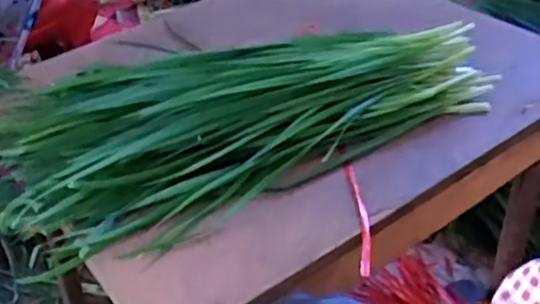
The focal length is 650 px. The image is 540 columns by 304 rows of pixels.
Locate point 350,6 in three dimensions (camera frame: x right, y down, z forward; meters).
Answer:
(0.114, -0.210, 0.943)

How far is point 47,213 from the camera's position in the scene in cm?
57.3

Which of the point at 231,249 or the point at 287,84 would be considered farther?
the point at 287,84

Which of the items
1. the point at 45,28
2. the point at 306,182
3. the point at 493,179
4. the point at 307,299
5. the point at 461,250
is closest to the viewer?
the point at 307,299

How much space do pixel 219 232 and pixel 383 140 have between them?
0.201 metres

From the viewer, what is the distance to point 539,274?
35.1 centimetres

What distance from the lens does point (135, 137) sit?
62.1 centimetres

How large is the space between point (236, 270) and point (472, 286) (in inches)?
23.53

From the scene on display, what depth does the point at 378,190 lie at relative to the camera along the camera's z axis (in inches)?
23.93

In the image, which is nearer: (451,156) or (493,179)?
(451,156)

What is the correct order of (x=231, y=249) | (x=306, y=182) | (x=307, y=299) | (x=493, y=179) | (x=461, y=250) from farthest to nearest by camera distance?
(x=461, y=250) → (x=493, y=179) → (x=306, y=182) → (x=231, y=249) → (x=307, y=299)

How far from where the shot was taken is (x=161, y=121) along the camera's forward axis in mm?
634

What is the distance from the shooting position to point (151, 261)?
543mm

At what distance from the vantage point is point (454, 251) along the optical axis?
1.060 meters

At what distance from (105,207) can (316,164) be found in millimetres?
203

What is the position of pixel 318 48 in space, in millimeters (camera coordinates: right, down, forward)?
(52, -111, 703)

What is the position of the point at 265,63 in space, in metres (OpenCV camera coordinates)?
(-0.005, -0.093, 0.684)

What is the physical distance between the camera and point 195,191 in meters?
0.595

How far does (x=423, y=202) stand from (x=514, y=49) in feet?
0.779

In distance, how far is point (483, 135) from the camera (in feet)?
2.199

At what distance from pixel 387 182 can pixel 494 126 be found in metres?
0.143

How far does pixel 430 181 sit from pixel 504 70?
0.611ft
